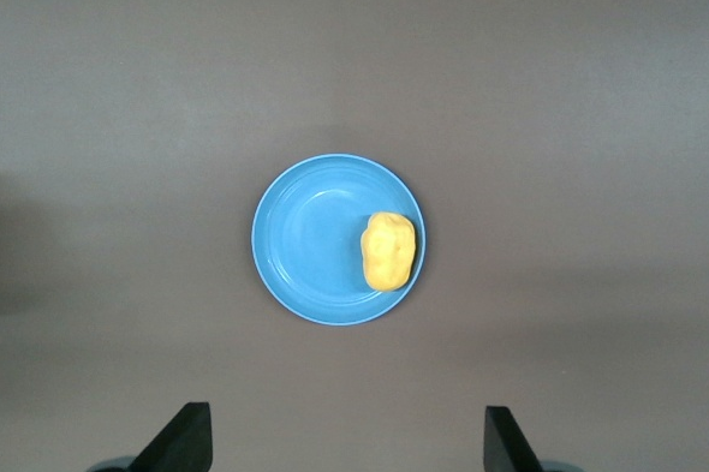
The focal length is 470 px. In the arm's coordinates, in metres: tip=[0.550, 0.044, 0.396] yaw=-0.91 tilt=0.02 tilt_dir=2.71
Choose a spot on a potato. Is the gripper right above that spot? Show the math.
Potato: pixel (388, 251)
Spot straight below the gripper: (376, 261)
Offset right in the picture ≈ 0.013 m
Offset up in the picture ≈ 0.010 m
Picture right, in the arm's axes = (cos(yaw), sin(yaw)) = (cos(-0.91), sin(-0.91)) = (0.614, -0.790)
Picture up, in the arm's axes = (-sin(yaw), cos(yaw)) = (0.790, 0.614)
Move = offset right · picture right + offset up · picture up = 0.013 · (0.614, -0.790) + 0.010 · (0.790, 0.614) = (0.016, -0.004) m
Goal = tip + move = (0.550, 0.044) + (0.016, -0.004) = (0.566, 0.040) m
Distance to move = √(0.016² + (-0.004)²) = 0.016 m
Lined up (within 0.02 m)? 0.016 < 0.02, so yes
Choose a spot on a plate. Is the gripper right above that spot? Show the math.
Plate: pixel (297, 245)
Spot straight below the gripper: (376, 261)
Offset right in the picture ≈ -0.095 m
Offset up in the picture ≈ 0.013 m
Picture right, in the arm's axes = (cos(yaw), sin(yaw)) = (cos(-0.91), sin(-0.91)) = (0.614, -0.790)
Picture up, in the arm's axes = (-sin(yaw), cos(yaw)) = (0.790, 0.614)
Move = offset right · picture right + offset up · picture up = -0.095 · (0.614, -0.790) + 0.013 · (0.790, 0.614) = (-0.048, 0.083) m
Goal = tip + move = (0.550, 0.044) + (-0.048, 0.083) = (0.502, 0.127) m
Distance to move = √((-0.048)² + 0.083²) = 0.096 m
Lined up (within 0.02 m)? 0.096 ≥ 0.02, so no
